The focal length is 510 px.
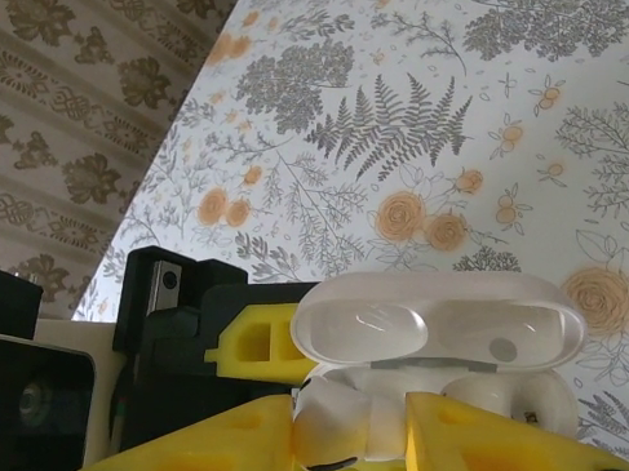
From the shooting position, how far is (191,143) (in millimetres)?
578

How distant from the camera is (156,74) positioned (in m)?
0.672

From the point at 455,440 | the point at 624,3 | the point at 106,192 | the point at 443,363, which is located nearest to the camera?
the point at 455,440

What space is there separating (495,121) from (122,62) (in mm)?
486

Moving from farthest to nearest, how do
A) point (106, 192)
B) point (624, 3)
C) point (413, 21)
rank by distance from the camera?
point (106, 192) > point (413, 21) > point (624, 3)

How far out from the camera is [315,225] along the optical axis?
424 millimetres

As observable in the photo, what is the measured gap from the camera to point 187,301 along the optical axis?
17.7cm

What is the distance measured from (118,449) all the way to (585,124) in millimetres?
316

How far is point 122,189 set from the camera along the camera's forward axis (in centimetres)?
68.4

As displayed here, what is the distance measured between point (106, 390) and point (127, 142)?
22.70 inches

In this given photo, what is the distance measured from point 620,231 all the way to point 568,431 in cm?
22.1

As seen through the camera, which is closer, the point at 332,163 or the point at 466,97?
the point at 466,97

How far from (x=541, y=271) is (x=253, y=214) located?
0.264m

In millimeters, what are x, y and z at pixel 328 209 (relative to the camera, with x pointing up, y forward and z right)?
(22, 422, 12)

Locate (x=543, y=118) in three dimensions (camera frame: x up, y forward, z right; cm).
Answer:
(8.0, 33.4, 15.6)

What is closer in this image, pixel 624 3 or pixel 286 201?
pixel 624 3

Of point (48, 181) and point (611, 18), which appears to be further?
point (48, 181)

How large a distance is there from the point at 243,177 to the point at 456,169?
22.4 cm

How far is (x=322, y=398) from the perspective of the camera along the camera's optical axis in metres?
0.093

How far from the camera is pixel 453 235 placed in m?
0.345

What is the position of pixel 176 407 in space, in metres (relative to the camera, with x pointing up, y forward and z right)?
(-0.048, 0.145, -0.039)

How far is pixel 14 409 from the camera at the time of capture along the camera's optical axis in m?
0.111

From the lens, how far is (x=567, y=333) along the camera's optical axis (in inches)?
3.91
